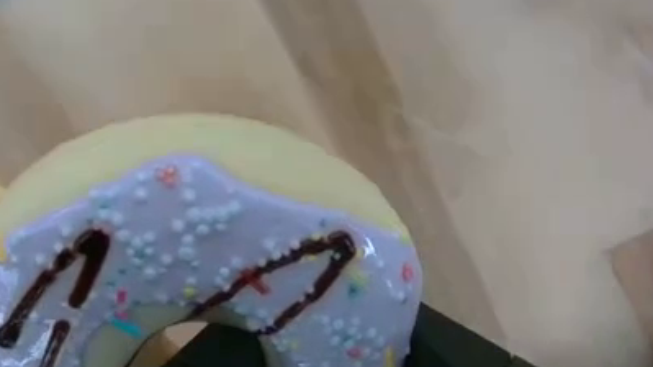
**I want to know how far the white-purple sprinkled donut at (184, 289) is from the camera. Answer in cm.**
7.5 cm

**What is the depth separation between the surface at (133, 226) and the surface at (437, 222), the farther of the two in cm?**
8.5 cm

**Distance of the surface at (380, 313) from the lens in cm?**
8.1 cm

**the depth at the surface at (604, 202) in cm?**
16.0 cm

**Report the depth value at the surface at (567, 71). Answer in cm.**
14.2 cm

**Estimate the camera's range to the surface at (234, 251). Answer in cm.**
7.4 cm

